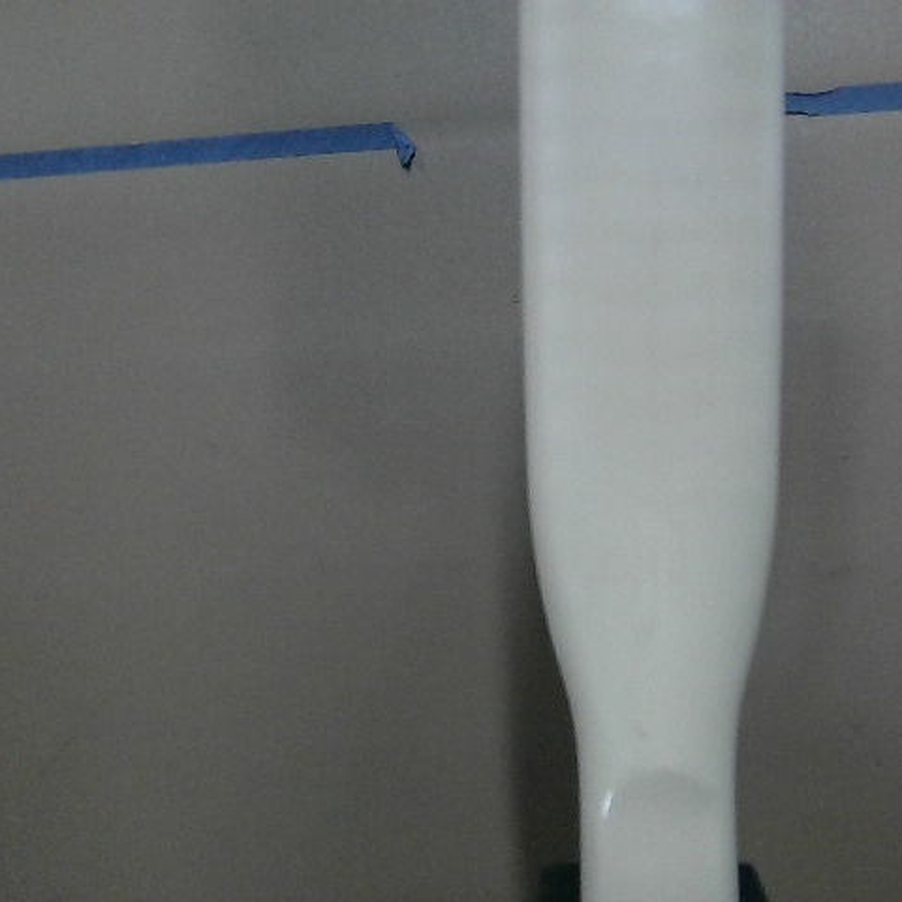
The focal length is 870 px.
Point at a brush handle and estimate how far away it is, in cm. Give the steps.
Location: (653, 117)
Opposite edges: (528, 451), (777, 451)
Apparent size = 777 − 528 = 249 px
True size ≈ 3.7 cm
Distance = focal length × true size / apparent size = 870 × 3.7 / 249 = 12.9 cm
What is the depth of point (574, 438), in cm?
12.6
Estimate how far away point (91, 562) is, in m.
0.34
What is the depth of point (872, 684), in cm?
32.1
